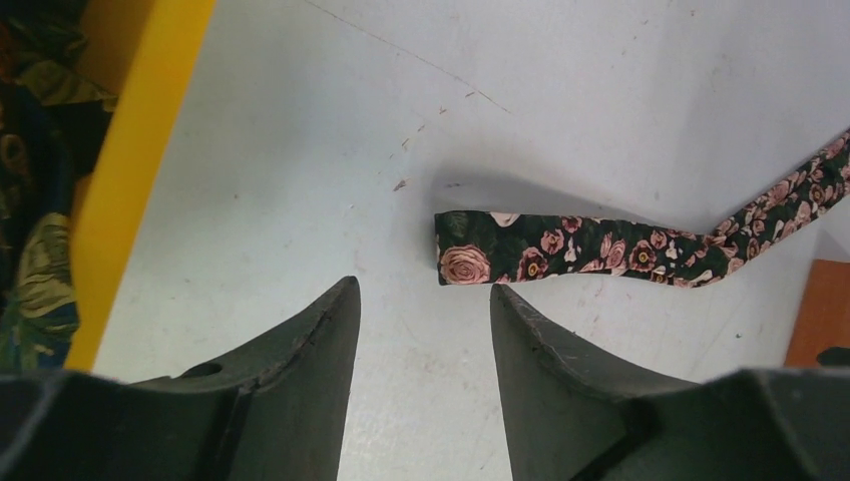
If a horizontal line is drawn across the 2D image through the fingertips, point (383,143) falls above it.
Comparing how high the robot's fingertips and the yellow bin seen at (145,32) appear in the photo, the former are lower.
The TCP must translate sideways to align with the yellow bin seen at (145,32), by 63 millimetres to the left.
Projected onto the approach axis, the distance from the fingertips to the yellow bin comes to 20 millimetres.
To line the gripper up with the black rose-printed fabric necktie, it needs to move 35 millimetres to the right.
